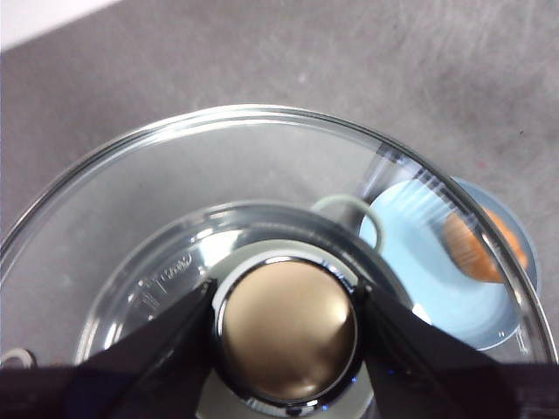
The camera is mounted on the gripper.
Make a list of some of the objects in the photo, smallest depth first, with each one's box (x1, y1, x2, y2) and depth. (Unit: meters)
- orange food item: [444, 208, 528, 283], 0.441 m
- light blue plate: [360, 179, 538, 350], 0.477 m

